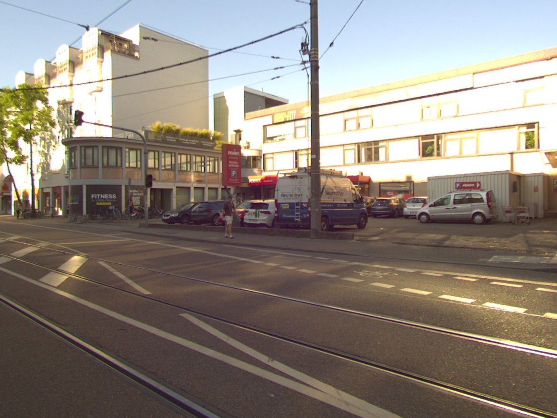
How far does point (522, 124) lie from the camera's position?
91.9ft

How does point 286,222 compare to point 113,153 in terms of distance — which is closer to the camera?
point 286,222

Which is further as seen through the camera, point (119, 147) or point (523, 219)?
point (119, 147)

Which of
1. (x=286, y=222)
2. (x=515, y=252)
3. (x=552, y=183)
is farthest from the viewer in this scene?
(x=552, y=183)

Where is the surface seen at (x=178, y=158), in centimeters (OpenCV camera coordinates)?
(-938, -458, 3776)

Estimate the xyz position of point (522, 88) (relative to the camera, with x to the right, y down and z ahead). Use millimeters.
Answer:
(16797, -8066, 27644)

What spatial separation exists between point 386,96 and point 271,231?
951 inches

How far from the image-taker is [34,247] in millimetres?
9980

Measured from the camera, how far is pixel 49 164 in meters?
47.4

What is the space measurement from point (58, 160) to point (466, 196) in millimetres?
42900

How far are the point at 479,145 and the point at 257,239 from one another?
943 inches

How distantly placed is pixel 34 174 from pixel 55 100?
10544 millimetres

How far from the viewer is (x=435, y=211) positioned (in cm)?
2023

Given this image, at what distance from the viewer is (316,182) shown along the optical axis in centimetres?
1591

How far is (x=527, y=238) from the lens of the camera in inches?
411

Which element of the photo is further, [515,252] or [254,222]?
[254,222]

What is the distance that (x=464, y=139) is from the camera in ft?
99.0

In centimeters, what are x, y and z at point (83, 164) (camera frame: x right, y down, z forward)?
(-1569, -350, 3230)

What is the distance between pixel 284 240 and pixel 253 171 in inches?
1175

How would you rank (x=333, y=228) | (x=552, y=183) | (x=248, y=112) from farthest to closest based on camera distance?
(x=248, y=112)
(x=552, y=183)
(x=333, y=228)

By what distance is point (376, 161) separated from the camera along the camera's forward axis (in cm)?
3463

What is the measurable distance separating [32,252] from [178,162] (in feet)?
96.4

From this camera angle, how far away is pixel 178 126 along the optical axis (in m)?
38.0
